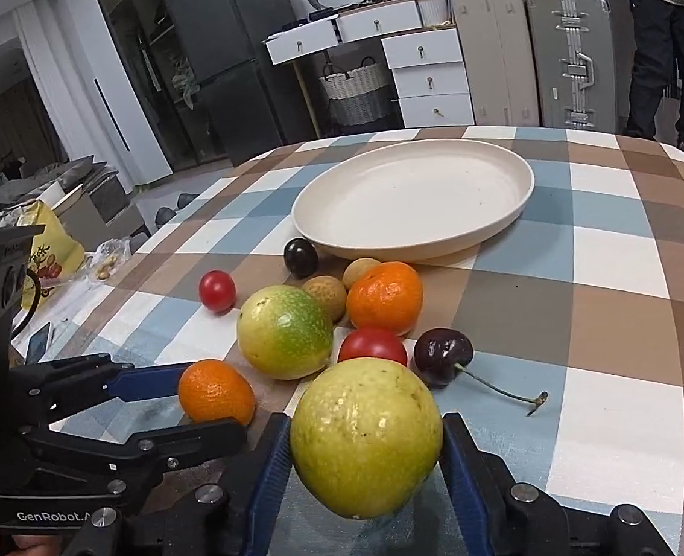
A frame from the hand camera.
### What's the z-distance of the spot at [496, 188] from the camera?
(a) 59.5 cm
(b) 32.5 cm
(b)

### What's the z-distance of the spot at [484, 504] from the camera?
(a) 3.2 cm
(b) 4.6 cm
(c) 6.7 cm
(c)

### What's the z-distance of the spot at [162, 86] from the camera?
(a) 678.1 cm
(b) 249.0 cm
(c) 1119.2 cm
(d) 410.9 cm
(b)

### What's the z-distance of the spot at [578, 95] from the camera?
(a) 129.9 cm
(b) 399.4 cm
(c) 227.7 cm
(d) 700.6 cm
(a)

### What's the z-distance of the spot at [614, 225] from the camera?
(a) 14.5 cm
(b) 24.3 cm
(b)

### What's the z-distance of the spot at [471, 217] from the camera?
(a) 109.3 cm
(b) 71.1 cm
(c) 46.3 cm
(d) 30.1 cm
(d)

### Estimate the distance that separates the spot at [162, 86] and the spot at [471, 217].
(a) 73.1 cm
(b) 118.6 cm
(c) 311.9 cm
(d) 192.3 cm
(c)

